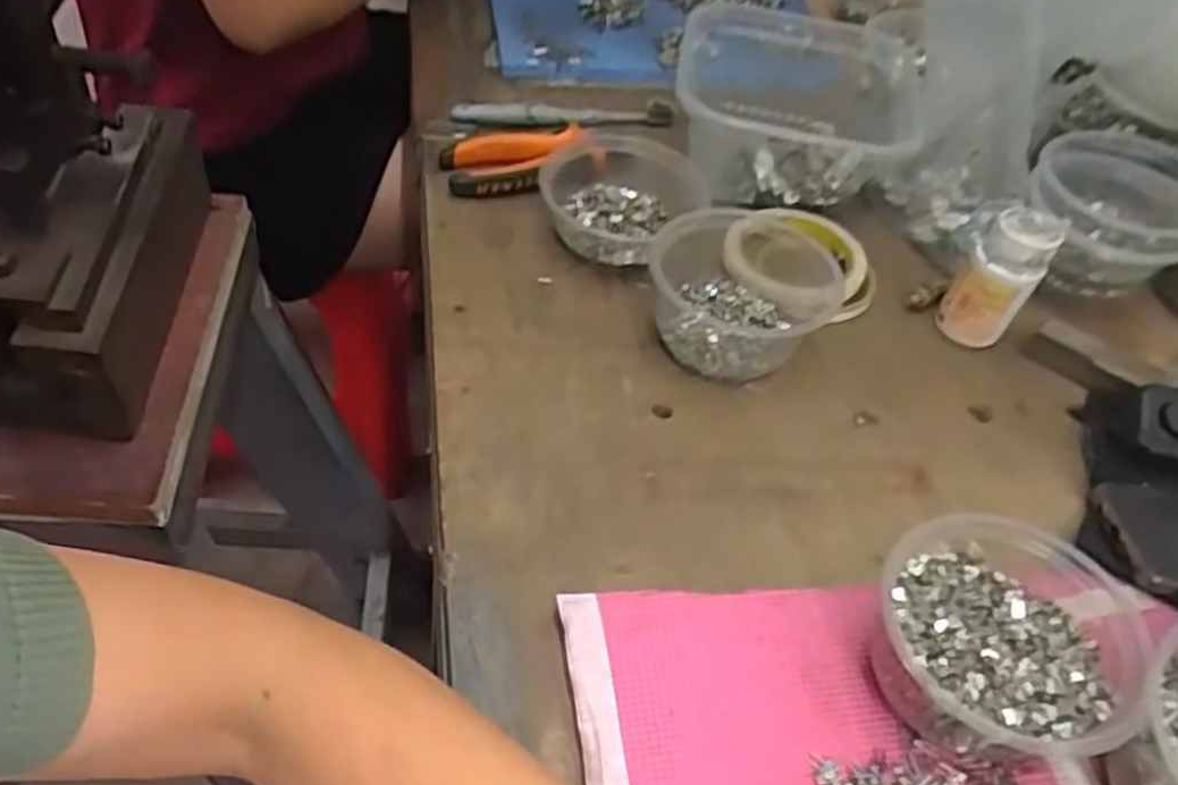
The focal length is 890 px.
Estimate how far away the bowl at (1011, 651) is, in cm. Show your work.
Opposite edges: (870, 650), (1154, 650)
Real size: about 13.5 cm
Size in the image = 1154 - 870 = 284 px
Depth = focal length * real size / size in the image = 890 * 13.5 / 284 = 42.3 cm
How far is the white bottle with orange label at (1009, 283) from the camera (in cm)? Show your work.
Opposite edges: (1034, 207), (959, 345)
Real size: about 10.3 cm
Size in the image = sqrt((1034 - 959)^2 + (345 - 207)^2) = 157 px
Depth = focal length * real size / size in the image = 890 * 10.3 / 157 = 58.4 cm
